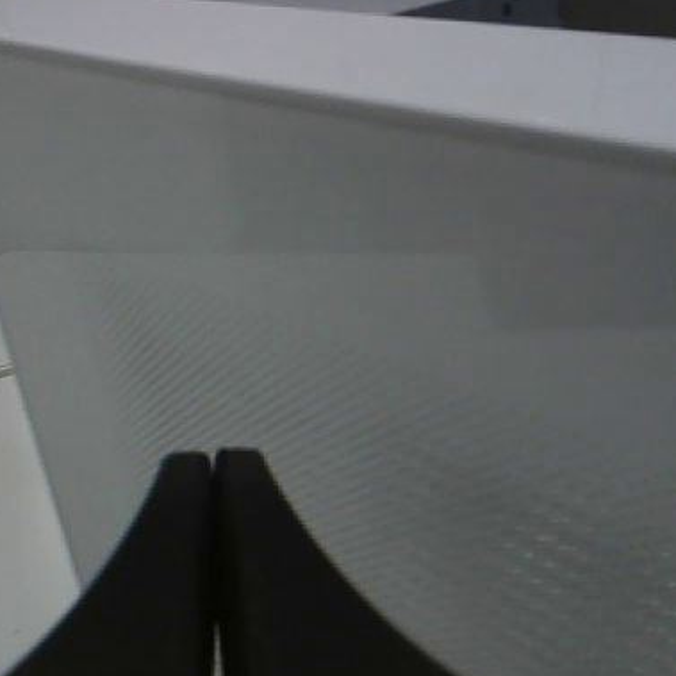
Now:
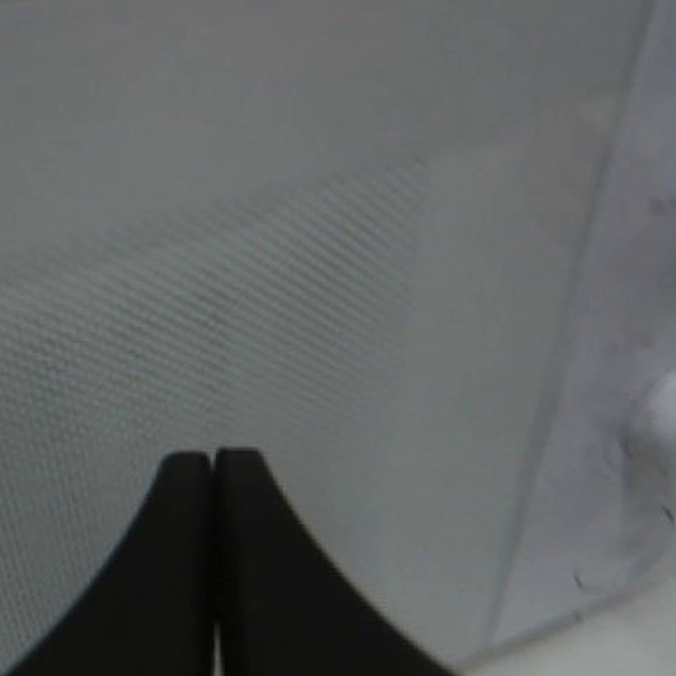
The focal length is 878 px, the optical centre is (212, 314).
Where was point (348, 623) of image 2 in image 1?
on the gripper
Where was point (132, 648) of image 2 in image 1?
on the gripper
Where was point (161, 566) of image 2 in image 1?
on the gripper
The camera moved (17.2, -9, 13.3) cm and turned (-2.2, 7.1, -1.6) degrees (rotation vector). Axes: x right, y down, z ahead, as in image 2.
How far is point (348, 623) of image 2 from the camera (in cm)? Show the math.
In image 1: it moves with the camera, so can't triangulate
Estimated depth: about 7.8 cm
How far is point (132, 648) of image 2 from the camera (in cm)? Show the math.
In image 1: it moves with the camera, so can't triangulate
Estimated depth: about 7.4 cm
